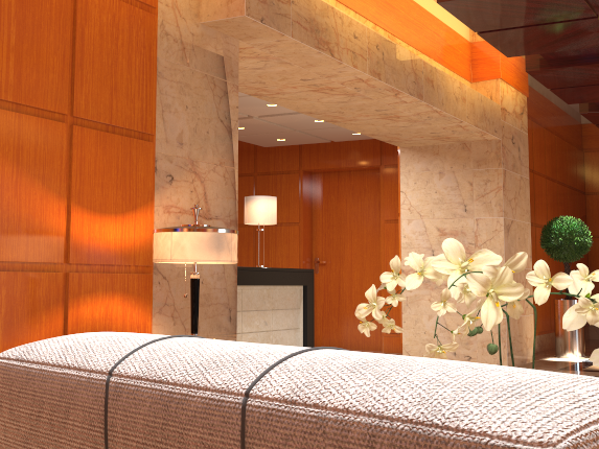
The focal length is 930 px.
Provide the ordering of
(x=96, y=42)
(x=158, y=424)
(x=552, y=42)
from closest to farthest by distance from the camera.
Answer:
(x=158, y=424), (x=96, y=42), (x=552, y=42)

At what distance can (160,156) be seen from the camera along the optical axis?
5724mm

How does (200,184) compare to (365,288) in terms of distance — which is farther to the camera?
(365,288)

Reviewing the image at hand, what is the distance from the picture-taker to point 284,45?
22.3 ft

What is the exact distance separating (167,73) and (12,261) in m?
1.84

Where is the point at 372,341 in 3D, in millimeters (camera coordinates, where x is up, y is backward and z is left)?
(-1718, -13893, -1060)

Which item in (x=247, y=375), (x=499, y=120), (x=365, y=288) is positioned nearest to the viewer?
(x=247, y=375)

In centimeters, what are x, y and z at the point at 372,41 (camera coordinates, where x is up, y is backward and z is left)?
(157, -793, -62)

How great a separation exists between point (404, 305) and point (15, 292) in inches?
311

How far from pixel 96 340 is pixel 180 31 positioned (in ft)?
17.9

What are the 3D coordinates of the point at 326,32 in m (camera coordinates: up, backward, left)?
(1.48, -7.11, -0.21)

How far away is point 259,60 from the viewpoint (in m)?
7.23

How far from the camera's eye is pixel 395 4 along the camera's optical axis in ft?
30.8

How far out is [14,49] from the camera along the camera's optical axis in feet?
14.9

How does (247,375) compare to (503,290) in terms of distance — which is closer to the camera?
(247,375)

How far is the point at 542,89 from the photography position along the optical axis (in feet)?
49.6

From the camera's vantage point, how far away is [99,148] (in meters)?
5.12

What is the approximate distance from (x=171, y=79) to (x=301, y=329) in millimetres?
5464

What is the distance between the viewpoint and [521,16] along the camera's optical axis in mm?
8033

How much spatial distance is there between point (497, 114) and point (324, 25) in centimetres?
479

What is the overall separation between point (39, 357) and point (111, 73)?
469 cm

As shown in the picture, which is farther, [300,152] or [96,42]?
[300,152]

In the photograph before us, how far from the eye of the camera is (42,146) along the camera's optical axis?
4708 mm
